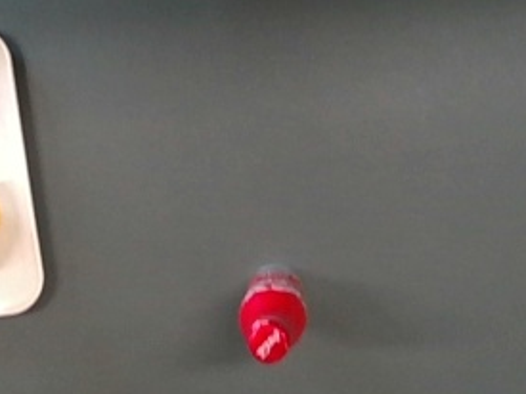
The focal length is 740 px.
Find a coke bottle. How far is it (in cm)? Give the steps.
Pixel: (272, 318)
Edge pixels: (238, 316), (306, 316)
Size in pixels = 306 − 238 = 68 px
Physical size ≈ 5.5 cm
Depth = focal length × physical size / size in pixels = 740 × 5.5 / 68 = 59.9 cm
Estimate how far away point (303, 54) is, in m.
0.666
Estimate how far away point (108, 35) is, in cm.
67.5
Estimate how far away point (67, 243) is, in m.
0.684
